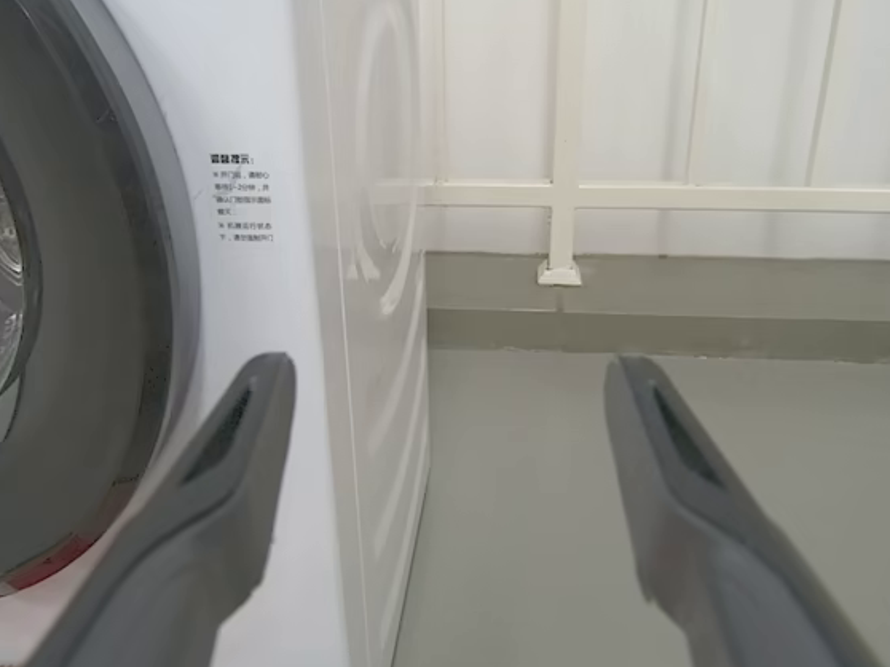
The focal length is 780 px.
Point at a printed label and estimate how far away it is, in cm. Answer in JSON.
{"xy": [244, 224], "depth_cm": 40.5}
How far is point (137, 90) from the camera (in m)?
0.373
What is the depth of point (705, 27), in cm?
123.8
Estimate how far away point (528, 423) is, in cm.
109.7
